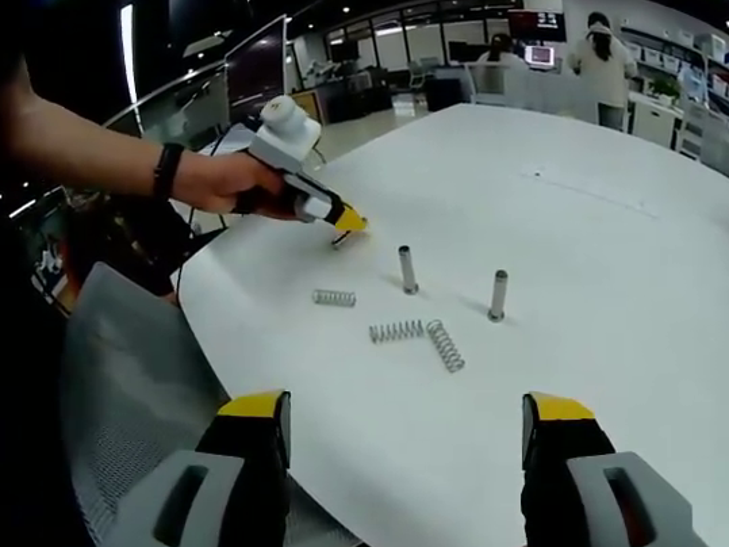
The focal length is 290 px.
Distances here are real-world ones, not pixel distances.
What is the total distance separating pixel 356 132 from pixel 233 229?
3799 mm

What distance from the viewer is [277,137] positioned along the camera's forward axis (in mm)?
274

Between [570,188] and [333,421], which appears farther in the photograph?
[570,188]

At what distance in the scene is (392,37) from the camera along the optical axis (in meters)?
4.24

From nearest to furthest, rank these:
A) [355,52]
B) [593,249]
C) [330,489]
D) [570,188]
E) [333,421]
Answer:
[330,489]
[333,421]
[593,249]
[570,188]
[355,52]

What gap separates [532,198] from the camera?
15.61 inches

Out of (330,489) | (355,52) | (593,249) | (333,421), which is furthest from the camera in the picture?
(355,52)

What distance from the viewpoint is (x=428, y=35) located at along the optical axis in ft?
13.54

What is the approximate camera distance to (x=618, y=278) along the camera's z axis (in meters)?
0.24

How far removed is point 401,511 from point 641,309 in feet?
1.04

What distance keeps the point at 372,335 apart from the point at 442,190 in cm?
30.6

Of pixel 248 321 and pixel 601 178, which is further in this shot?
pixel 601 178

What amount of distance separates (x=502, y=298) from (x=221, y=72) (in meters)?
6.74

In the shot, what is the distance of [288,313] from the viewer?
0.34m

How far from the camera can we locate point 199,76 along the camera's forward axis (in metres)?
4.17

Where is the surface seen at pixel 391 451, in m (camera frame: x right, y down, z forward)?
(0.018, 0.142, 0.196)

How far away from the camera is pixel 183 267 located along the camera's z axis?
20.17 inches

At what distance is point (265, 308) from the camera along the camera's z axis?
35.7 cm

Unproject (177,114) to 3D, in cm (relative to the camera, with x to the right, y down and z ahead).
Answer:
(-397.8, -320.0, 430.5)

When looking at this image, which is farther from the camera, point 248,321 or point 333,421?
point 248,321

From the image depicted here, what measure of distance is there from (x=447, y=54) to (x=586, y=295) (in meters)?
6.08

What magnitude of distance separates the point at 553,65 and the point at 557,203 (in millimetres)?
3133

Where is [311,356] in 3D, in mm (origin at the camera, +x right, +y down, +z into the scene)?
(-56, 85, 285)
